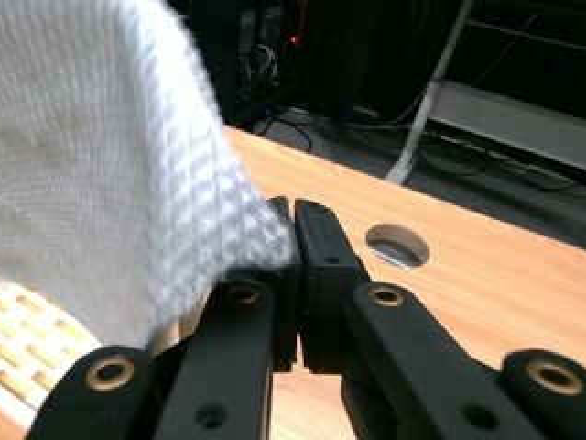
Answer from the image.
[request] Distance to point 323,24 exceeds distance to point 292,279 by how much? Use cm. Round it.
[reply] The gap is 163 centimeters.
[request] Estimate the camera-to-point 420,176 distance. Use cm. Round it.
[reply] 165 centimeters, roughly.
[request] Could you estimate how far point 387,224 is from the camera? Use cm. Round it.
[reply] 34 centimeters from the camera.
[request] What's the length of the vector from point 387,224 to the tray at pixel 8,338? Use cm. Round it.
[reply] Around 28 centimeters, point to point.
